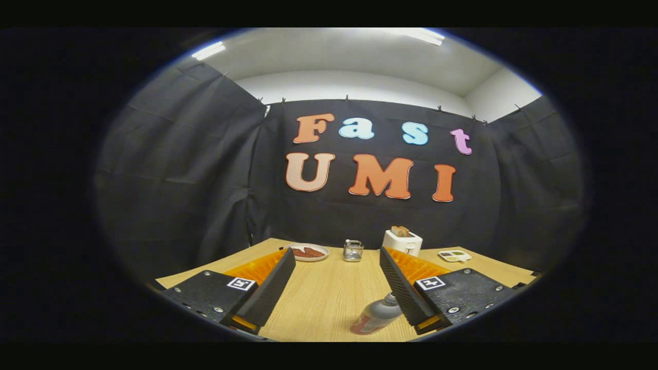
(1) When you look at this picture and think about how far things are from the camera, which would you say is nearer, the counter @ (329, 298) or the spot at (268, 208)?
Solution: The counter @ (329, 298) is nearer.
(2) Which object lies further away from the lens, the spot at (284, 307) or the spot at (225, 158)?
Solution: the spot at (225, 158)
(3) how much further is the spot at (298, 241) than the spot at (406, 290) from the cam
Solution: by 96.6 cm
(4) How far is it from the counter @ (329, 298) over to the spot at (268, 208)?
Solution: 86.7 cm or so.
